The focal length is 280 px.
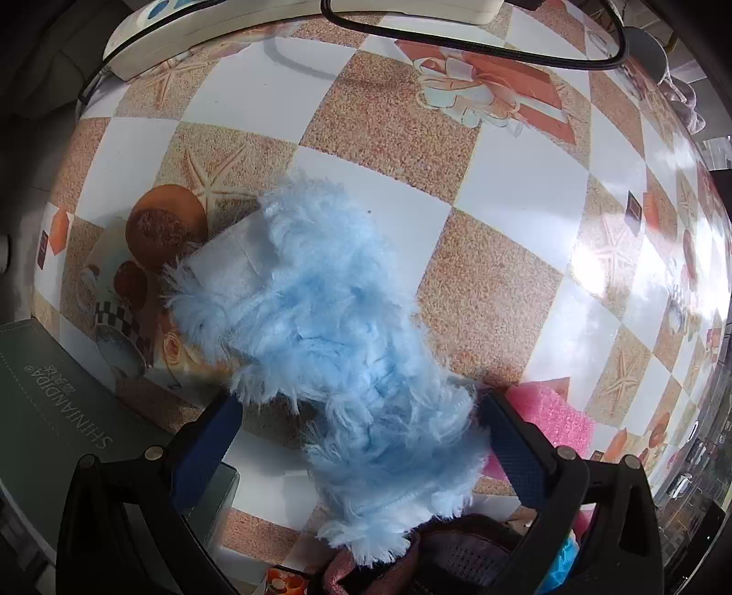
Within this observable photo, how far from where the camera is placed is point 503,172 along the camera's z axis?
0.281ft

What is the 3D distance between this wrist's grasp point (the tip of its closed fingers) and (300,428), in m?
0.038

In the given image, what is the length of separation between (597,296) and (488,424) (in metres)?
0.080

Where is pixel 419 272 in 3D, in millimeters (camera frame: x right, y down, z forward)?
(20, -13, 92)

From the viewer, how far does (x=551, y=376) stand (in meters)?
0.102

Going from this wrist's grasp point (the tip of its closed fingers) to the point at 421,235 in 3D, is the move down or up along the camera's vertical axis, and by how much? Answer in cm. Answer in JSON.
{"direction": "up", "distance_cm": 6.0}

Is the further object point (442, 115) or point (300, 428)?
point (300, 428)

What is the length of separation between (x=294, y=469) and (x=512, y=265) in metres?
0.121

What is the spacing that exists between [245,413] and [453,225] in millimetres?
106

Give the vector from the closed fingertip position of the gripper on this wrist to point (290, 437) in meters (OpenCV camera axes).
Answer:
(-0.027, 0.016, -0.027)

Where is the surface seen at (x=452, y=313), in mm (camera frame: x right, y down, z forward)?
(33, 1, 94)

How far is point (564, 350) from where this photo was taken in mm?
100

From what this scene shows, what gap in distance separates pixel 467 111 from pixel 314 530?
20.5 cm

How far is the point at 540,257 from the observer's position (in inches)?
3.62

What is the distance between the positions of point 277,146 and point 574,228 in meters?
0.123

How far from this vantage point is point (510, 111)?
81 mm

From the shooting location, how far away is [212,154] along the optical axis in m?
0.080

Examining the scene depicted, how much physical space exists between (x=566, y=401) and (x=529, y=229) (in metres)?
0.086

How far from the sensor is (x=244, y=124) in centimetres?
7.8

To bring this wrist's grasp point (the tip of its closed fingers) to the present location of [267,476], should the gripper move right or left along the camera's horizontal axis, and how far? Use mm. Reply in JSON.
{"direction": "left", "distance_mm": 39}

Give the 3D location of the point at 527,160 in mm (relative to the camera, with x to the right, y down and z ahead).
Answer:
(67, -60, 85)

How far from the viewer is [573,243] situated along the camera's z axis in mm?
92

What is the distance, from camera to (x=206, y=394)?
100mm
